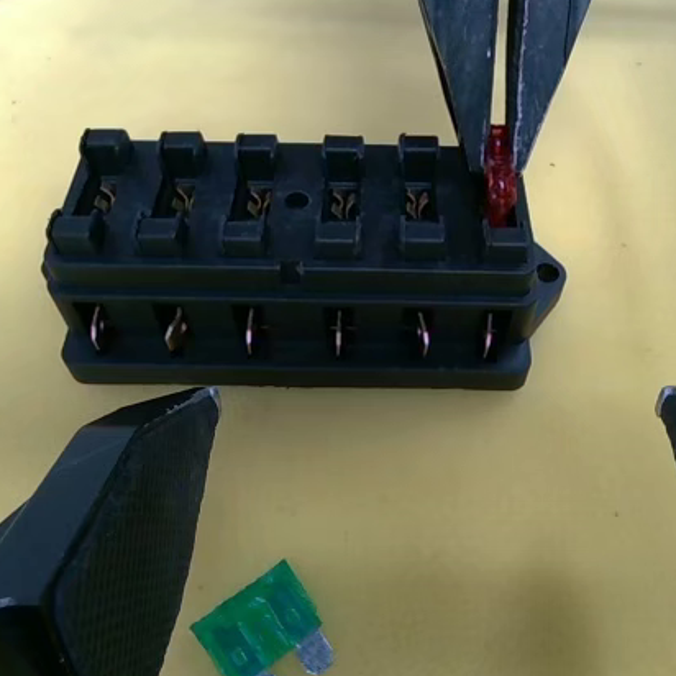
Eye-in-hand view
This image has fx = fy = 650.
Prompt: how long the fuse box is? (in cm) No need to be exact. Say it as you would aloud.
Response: ten centimetres

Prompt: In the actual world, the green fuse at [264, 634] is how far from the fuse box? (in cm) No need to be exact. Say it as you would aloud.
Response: six centimetres

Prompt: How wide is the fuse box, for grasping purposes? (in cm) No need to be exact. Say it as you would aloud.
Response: five centimetres

